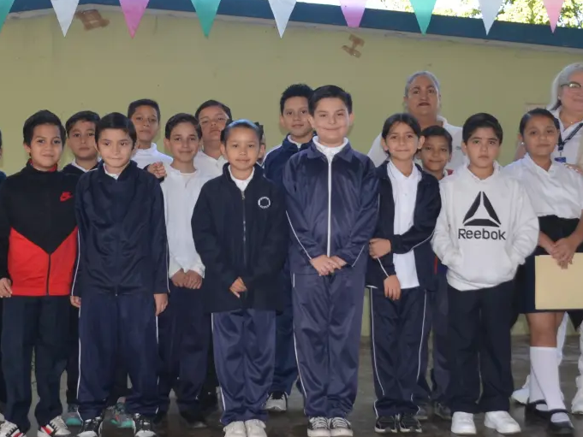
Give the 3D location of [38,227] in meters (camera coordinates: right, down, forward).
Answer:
(-1.27, 0.04, 4.19)

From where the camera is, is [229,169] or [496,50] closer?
[229,169]

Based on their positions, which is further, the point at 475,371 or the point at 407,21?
the point at 407,21

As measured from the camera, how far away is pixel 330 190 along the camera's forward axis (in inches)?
172

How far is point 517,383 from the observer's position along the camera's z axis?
5.81 meters

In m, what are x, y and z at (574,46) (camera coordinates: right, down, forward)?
(2.53, -1.54, 7.89)

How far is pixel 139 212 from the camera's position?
4.23m

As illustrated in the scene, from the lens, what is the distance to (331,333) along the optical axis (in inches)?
172

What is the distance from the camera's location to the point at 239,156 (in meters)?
4.27

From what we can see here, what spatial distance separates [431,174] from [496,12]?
1.79 metres

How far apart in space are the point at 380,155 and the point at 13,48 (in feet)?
13.3

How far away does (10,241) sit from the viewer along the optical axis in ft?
13.7

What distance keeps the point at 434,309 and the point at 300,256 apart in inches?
34.9

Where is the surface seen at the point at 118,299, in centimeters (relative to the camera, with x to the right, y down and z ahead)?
(-85, 40, 416)

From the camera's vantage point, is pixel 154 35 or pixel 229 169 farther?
pixel 154 35

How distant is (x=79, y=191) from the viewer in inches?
165

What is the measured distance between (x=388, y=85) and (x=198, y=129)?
360 cm

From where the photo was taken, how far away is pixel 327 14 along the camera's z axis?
25.2 feet

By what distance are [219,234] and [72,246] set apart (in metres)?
0.75

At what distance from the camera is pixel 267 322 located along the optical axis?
4313mm

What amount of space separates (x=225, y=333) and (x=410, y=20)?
4330 mm
